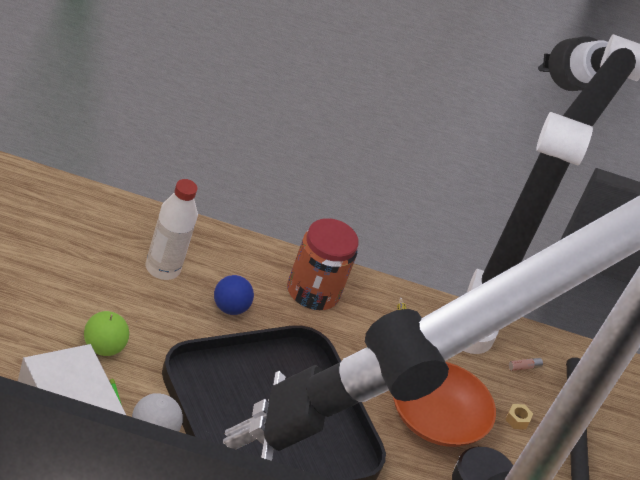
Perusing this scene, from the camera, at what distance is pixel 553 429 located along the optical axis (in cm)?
246.1

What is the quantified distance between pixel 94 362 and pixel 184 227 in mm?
273

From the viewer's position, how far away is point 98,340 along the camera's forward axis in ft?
8.879

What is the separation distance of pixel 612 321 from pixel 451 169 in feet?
7.118

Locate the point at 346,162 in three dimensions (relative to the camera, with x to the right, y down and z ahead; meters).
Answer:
(0.058, -0.171, 4.427)

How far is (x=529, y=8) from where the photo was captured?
16.413 ft

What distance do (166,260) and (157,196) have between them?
4.485 feet

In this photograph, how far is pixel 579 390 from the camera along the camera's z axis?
2.412 meters

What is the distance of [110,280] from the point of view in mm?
2844

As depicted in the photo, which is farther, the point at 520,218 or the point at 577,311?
the point at 577,311

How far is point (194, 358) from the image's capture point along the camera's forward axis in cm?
277.9

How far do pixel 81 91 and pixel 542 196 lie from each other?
6.158 ft

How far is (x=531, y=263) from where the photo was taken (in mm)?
2123

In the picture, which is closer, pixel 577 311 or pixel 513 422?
pixel 513 422

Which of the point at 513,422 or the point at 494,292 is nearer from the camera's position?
the point at 494,292

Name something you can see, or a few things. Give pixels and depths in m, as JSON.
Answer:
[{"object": "bottle", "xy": [173, 232], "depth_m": 2.805}, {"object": "jar", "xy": [323, 264], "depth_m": 2.834}]

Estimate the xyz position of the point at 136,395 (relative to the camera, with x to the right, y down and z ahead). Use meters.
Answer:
(-0.248, 0.210, 2.710)

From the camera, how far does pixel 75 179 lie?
296.7 cm
